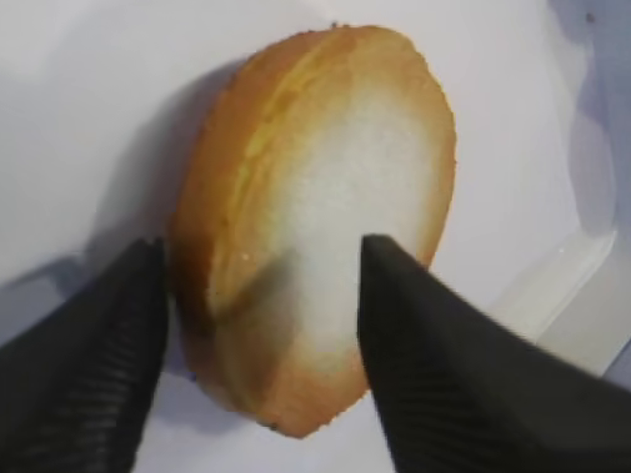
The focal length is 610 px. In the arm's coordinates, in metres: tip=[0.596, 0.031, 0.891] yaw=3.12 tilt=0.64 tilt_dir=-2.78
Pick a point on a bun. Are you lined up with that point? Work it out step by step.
Bun: pixel (319, 206)
Going straight down, the gripper lands at: (262, 305)
Error right in the picture ≈ 0.014 m
Error up in the picture ≈ 0.019 m
Picture right, in the arm's axes = (cos(yaw), sin(yaw)) = (cos(3.12), sin(3.12)) = (-1.000, 0.022)
Picture up, in the arm's axes = (-sin(yaw), cos(yaw)) = (-0.022, -1.000)
Move = error right * picture right + error up * picture up = 0.014 * (-1.000, 0.022) + 0.019 * (-0.022, -1.000) = (-0.014, -0.019) m
Target = tip + move = (0.596, 0.031) + (-0.014, -0.019) = (0.582, 0.012) m
Length of the move = sqrt((-0.014)^2 + (-0.019)^2) = 0.024 m
Lined up (within 0.02 m)? 0.024 >= 0.02, so no
